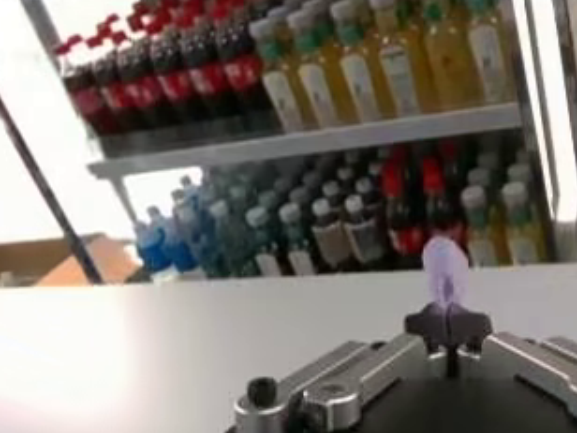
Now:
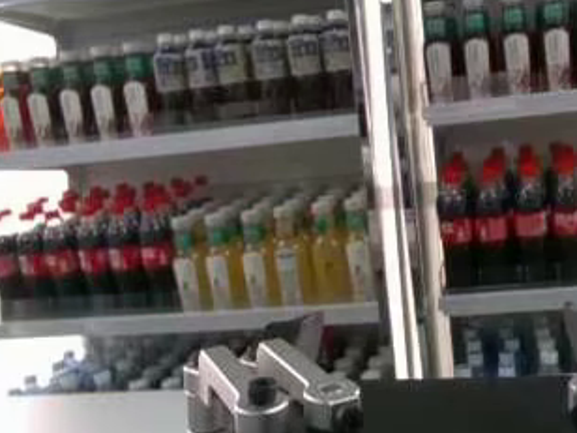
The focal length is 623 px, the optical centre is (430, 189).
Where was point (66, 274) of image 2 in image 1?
[152, 104]
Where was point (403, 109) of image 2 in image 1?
out of view
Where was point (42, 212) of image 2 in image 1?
[110, 35]
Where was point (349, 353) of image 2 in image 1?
[483, 161]
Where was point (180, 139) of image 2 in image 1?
out of view
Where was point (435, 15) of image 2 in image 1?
out of view
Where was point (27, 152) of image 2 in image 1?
out of view
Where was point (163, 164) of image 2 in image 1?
out of view
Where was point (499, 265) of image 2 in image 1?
out of view
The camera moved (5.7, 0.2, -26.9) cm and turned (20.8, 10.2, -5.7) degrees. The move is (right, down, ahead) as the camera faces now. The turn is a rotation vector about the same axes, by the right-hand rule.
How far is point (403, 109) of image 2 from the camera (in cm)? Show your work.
Match in image 1: out of view, so can't triangulate
Estimated depth ≈ 110.0 cm
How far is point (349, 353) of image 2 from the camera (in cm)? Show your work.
Match in image 1: (483, 161)
Lens distortion: small
With the camera's turn undone = (483, 161) rotated by (-20.8, -10.2, 5.7) degrees = (361, 395)
Shift in y = 395 − 353 = 42 px
Pixels from centre = 395 − 189 = 206 px
Depth = (focal length × move down − pixels from centre × move ahead) ÷ shift = (623 × 0.2 − 206 × (-26.9)) ÷ 42 = (124.6 − (-5541.4)) ÷ 42 = 5666 ÷ 42 = 134.9 cm
